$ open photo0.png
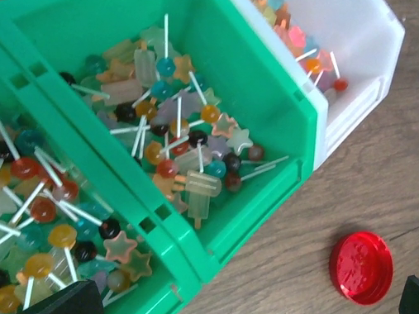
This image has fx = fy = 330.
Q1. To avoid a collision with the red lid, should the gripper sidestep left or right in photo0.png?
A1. left

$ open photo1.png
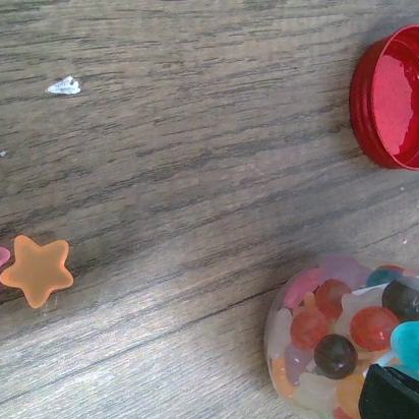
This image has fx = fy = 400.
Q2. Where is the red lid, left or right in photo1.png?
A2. right

